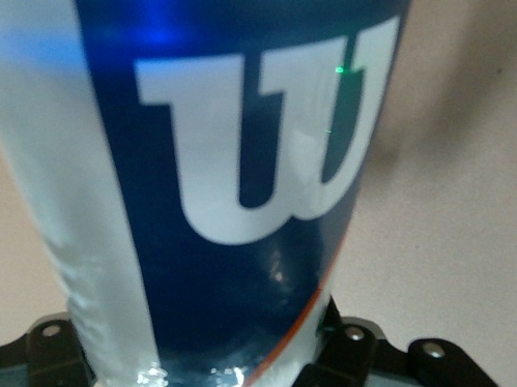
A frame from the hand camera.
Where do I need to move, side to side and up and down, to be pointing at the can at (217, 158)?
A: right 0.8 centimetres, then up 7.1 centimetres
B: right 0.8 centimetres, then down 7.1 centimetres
A
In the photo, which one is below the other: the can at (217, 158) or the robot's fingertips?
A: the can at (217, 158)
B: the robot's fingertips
B
